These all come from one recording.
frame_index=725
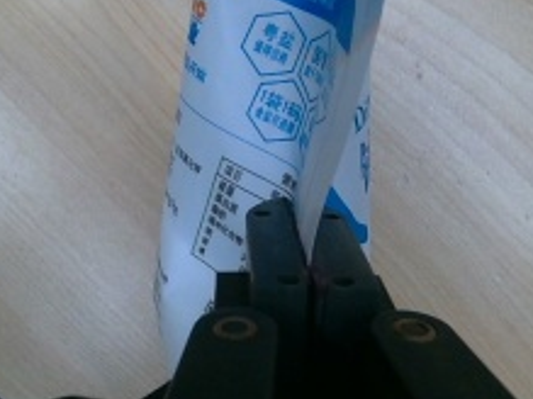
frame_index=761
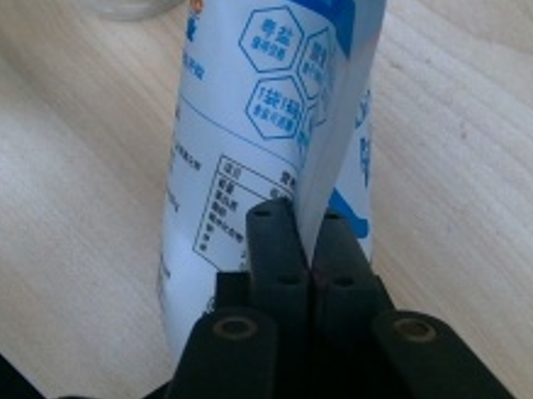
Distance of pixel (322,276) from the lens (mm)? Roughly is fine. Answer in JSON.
{"answer_mm": 83}
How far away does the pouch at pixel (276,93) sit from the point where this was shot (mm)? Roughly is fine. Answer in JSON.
{"answer_mm": 129}
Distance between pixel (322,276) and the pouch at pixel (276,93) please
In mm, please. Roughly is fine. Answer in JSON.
{"answer_mm": 60}
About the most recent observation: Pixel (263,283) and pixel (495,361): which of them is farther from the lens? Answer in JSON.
{"answer": "pixel (495,361)"}
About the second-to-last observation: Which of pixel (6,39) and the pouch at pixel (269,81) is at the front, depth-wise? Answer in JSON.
{"answer": "pouch at pixel (269,81)"}
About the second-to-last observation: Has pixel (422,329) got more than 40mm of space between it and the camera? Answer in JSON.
{"answer": true}
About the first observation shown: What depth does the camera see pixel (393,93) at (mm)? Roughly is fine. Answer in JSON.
{"answer_mm": 218}
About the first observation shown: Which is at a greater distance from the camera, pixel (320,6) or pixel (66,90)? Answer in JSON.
{"answer": "pixel (66,90)"}
